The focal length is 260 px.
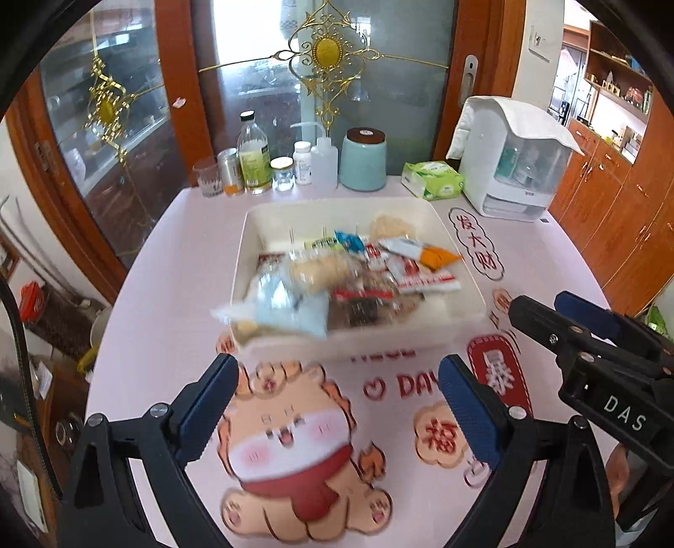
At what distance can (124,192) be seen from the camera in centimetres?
63.0

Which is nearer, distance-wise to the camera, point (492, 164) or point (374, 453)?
point (374, 453)

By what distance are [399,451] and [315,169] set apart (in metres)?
0.56

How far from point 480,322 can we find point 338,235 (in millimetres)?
278

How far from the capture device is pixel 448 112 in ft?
1.68

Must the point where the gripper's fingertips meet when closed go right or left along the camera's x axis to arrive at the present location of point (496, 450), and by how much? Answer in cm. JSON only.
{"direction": "right", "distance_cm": 5.1}

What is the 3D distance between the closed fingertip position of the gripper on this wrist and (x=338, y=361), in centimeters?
21.9

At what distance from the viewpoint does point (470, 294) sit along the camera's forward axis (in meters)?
0.32

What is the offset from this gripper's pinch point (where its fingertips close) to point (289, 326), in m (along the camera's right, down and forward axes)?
(-0.044, 0.005, 0.115)

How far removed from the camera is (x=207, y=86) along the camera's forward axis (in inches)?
16.67

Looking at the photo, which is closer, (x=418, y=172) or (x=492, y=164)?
(x=492, y=164)

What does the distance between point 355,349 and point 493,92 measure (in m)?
0.70

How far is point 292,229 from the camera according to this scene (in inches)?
17.59

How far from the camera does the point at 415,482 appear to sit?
0.24m

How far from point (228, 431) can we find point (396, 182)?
0.64m

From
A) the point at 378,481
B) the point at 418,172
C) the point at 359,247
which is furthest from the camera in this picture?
the point at 418,172

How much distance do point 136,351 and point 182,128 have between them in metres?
0.53

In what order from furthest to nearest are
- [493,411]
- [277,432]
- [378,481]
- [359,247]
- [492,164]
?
[492,164], [359,247], [277,432], [378,481], [493,411]

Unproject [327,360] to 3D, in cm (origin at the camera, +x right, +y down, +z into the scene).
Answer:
(-1.0, 10.0, 34.0)

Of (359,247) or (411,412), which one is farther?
(359,247)

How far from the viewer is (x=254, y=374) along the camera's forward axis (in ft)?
1.06

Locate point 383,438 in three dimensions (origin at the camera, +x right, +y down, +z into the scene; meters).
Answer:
(0.060, 0.188, 0.276)

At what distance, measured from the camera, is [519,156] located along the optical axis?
16.38 inches

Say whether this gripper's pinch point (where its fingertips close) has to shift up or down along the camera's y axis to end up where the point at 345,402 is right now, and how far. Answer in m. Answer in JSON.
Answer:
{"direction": "down", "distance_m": 0.113}

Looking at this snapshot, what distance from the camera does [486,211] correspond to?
536mm

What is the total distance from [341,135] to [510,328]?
57.8 cm

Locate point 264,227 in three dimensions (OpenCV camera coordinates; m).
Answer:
(-0.123, -0.102, 0.434)
